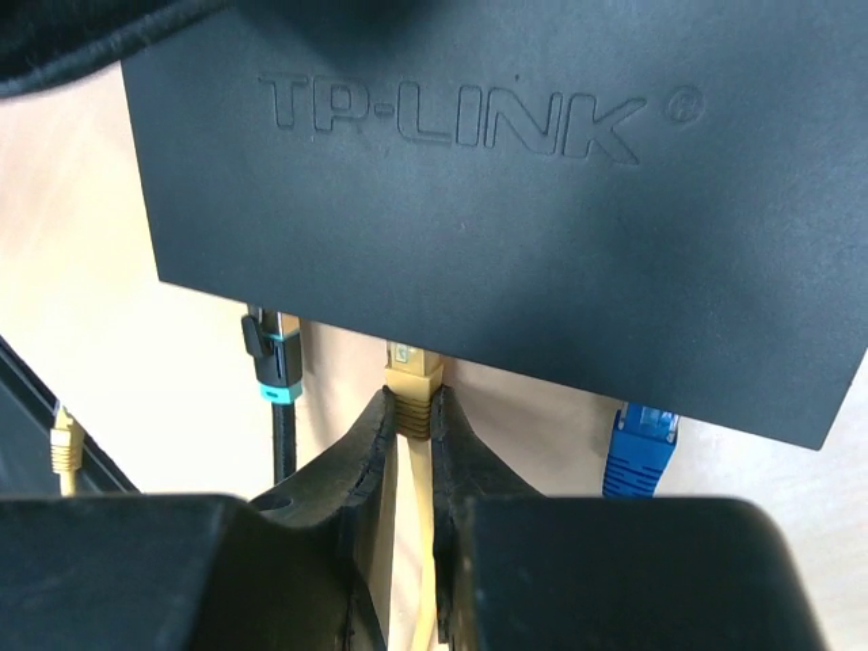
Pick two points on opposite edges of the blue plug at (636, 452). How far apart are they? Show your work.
Physical size ≈ 1.3 cm
Opposite edges: (609, 447), (669, 459)
Apparent size = √((669 − 609)² + (459 − 447)²) = 61 px
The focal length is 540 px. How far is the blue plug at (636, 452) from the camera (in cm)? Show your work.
Distance from the camera = focal length × physical size ÷ apparent size = 540 × 1.3 ÷ 61 = 11.5 cm
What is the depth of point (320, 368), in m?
0.166
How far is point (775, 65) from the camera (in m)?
0.076
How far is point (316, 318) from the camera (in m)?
0.124
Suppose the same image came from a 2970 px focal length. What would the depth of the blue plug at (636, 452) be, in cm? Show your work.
Distance from the camera = focal length × physical size ÷ apparent size = 2970 × 1.3 ÷ 61 = 63.3 cm
